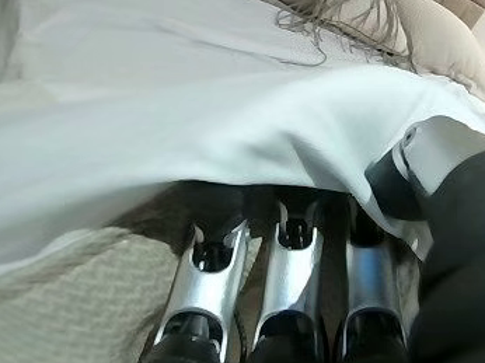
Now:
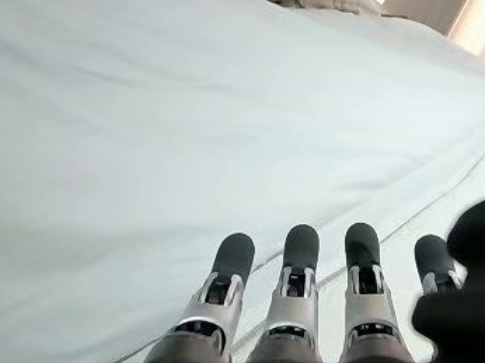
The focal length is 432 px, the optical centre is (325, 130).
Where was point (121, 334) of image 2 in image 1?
out of view
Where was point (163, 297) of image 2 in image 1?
out of view
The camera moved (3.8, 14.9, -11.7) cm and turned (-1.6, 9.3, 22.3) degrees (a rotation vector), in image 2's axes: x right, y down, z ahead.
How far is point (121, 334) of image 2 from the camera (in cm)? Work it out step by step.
In image 1: out of view, so can't triangulate
Estimated depth ≈ 35.0 cm
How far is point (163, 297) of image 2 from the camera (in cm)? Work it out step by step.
In image 1: out of view, so can't triangulate
Estimated depth ≈ 37.7 cm
